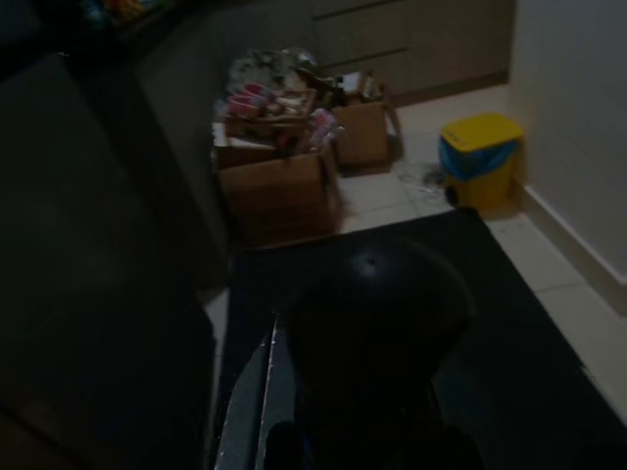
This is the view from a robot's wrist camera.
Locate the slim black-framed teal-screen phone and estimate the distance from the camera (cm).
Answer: I don't see the slim black-framed teal-screen phone anywhere in the frame.
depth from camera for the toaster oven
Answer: I don't see a toaster oven.
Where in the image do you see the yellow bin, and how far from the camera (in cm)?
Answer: (479, 158), 116.9 cm
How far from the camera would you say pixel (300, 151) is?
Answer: around 124.7 cm
